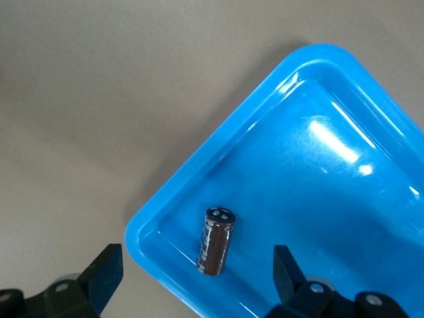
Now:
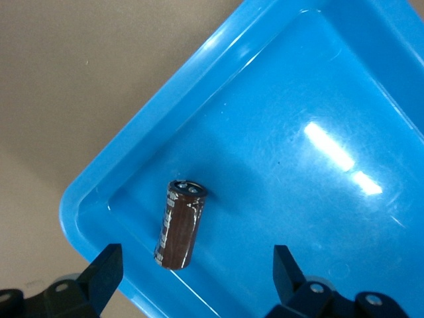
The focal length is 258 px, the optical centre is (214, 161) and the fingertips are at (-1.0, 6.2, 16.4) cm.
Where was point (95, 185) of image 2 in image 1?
[151, 217]
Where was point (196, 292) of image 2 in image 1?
[229, 292]
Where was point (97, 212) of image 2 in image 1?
[151, 236]
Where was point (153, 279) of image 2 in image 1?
[197, 284]
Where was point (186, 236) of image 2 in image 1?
[221, 251]
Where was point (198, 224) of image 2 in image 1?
[229, 242]
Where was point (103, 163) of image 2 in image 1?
[158, 200]
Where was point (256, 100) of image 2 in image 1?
[272, 144]
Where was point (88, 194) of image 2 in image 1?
[145, 224]
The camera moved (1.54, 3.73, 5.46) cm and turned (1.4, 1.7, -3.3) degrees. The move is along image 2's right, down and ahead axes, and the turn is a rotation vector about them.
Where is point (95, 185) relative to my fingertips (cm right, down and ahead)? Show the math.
In image 1: (151, 217)
Lens distortion: small
Without the rotation = (151, 217) rotated by (-1.4, -1.7, 3.3) degrees = (139, 220)
Parallax in x = 139 - 95 = 44 px
Pixels from centre = 139 - 214 = -75 px
Depth = (focal length · move right - pixels from centre · move ahead) / parallax = (258 · 1.54 - (-75) · 5.46) / 44 = (397.32 - (-409.5)) / 44 = 806.82 / 44 = 18.3 cm
Right of the camera = (x - centre x) · depth / focal length = (95 - 214) · 18.3 / 258 = -8.4 cm
Down from the camera = (y - centre y) · depth / focal length = (185 - 161) · 18.3 / 258 = 1.7 cm
From the fingertips = (right, down, depth) - fingertips = (-8.4, 1.7, 18.3) - (-1.0, 6.2, 16.4) = (-7.4, -4.5, 1.9) cm
Between the fingers? no
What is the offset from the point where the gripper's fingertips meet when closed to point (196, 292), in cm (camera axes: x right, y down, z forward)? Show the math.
In image 1: (229, 292)
Lens distortion: small
Without the rotation = (229, 292) rotated by (-1.4, -1.7, 3.3) degrees = (214, 300)
Parallax in x = 214 - 196 = 18 px
Pixels from centre = 214 - 214 = 0 px
Depth = (focal length · move right - pixels from centre · move ahead) / parallax = (258 · 1.54 - 0 · 5.46) / 18 = (397.32 - 0) / 18 = 397.32 / 18 = 22.1 cm
Right of the camera = (x - centre x) · depth / focal length = (196 - 214) · 22.1 / 258 = -1.5 cm
Down from the camera = (y - centre y) · depth / focal length = (292 - 161) · 22.1 / 258 = 11.2 cm
From the fingertips = (right, down, depth) - fingertips = (-1.5, 11.2, 22.1) - (-1.0, 6.2, 16.4) = (-0.5, 5.0, 5.7) cm
Between the fingers? no
